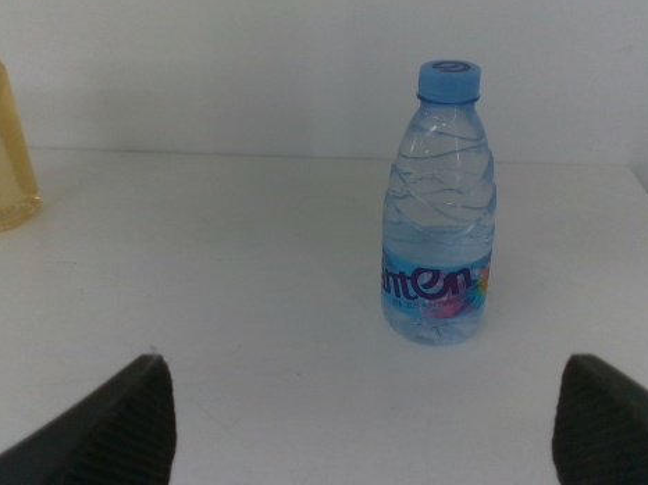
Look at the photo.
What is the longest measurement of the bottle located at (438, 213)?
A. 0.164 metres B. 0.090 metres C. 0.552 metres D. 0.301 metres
A.
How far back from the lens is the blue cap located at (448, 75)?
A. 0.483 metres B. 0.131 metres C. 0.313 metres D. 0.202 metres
C.
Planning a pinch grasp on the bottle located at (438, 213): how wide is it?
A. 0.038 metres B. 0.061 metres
B.
